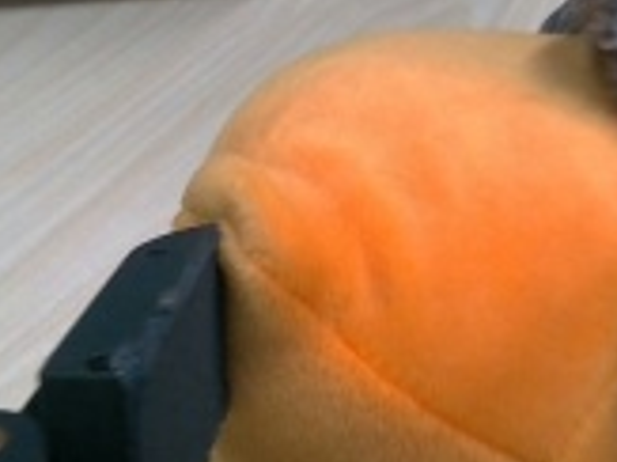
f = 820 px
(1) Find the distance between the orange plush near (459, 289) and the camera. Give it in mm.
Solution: about 89mm
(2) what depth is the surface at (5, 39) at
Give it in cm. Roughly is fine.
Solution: about 31cm
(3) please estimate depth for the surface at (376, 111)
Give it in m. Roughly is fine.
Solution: about 0.10m
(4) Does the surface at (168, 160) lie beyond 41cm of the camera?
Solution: no
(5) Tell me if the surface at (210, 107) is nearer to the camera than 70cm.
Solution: yes
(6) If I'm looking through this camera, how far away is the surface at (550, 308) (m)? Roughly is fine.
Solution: about 0.09m
